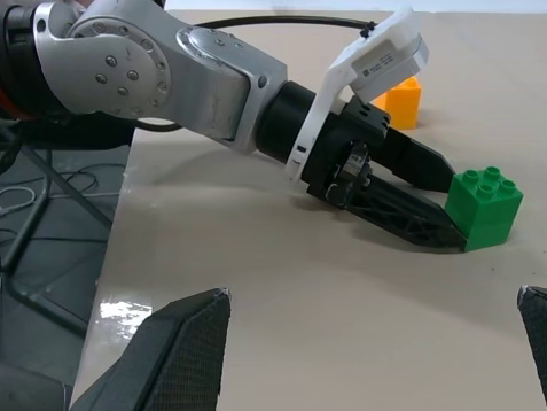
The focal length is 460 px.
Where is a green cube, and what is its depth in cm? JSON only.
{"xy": [484, 199], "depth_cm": 25.3}
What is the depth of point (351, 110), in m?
0.260
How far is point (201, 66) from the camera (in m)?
0.241
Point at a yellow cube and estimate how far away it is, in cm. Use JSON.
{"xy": [400, 101], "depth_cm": 36.1}
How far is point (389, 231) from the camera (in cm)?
27.0
